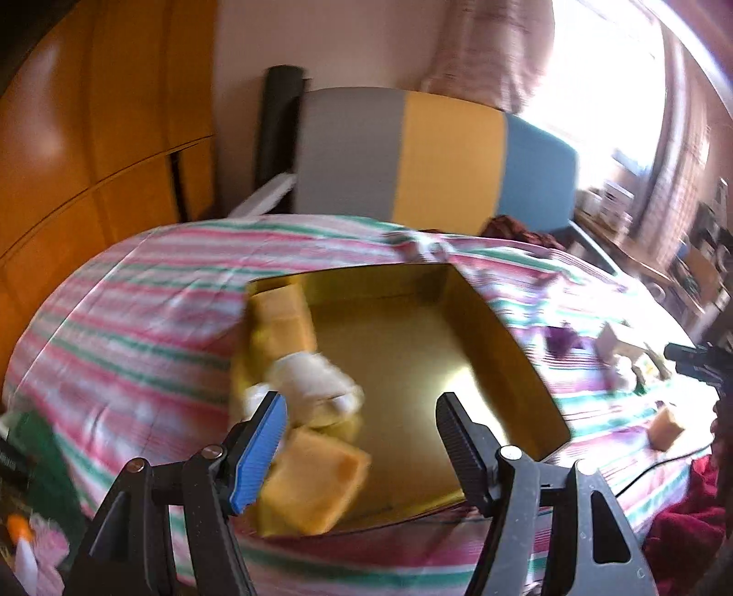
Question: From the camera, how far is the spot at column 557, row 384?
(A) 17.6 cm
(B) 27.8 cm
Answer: (B)

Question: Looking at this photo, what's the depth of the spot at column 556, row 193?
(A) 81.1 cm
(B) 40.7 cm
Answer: (A)

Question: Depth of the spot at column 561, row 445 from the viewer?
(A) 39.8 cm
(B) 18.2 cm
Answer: (B)

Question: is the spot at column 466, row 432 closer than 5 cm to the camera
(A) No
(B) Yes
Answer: (A)

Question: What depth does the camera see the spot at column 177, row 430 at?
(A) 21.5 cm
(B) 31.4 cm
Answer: (A)

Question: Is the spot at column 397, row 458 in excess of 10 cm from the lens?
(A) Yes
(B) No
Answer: (A)

